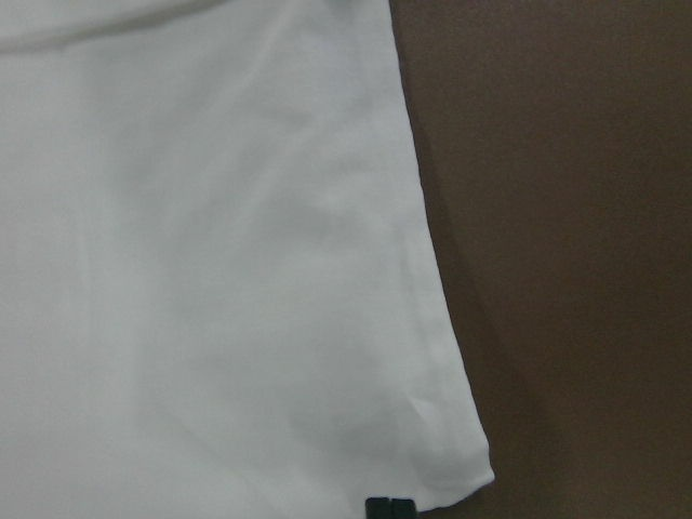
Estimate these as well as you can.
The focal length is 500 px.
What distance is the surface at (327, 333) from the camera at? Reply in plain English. I'd estimate 0.176 m.
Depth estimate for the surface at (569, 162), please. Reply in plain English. Roughly 0.164 m from the viewpoint.
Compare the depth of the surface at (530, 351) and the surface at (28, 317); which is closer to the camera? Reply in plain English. Should be the surface at (530, 351).
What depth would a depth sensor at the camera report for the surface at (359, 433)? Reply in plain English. Depth: 0.174 m.
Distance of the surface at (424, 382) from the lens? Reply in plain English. Looks like 0.170 m.
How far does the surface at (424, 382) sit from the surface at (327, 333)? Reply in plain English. Looks like 0.037 m.
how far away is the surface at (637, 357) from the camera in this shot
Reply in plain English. Roughly 0.164 m.
